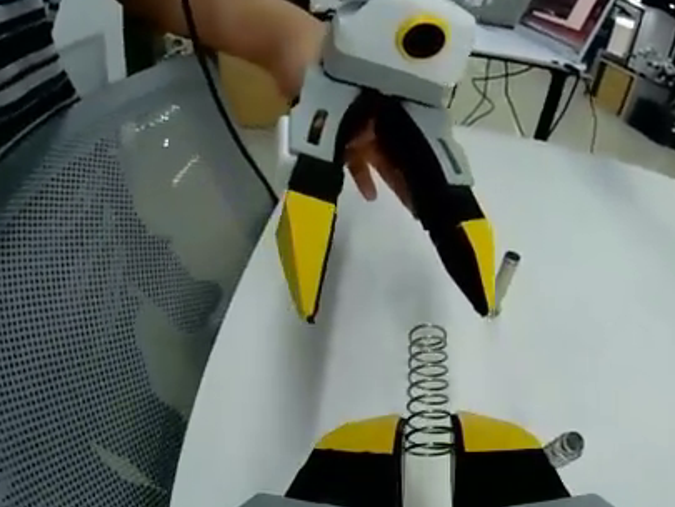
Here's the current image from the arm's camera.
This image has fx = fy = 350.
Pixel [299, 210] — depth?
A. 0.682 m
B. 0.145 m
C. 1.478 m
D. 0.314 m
B
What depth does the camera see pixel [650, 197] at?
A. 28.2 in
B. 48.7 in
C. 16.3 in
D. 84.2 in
C
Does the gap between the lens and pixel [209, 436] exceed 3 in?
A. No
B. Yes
B
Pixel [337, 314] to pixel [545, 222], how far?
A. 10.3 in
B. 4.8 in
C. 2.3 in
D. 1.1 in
A
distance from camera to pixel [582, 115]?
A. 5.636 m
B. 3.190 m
B
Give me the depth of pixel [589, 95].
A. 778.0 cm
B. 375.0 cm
B
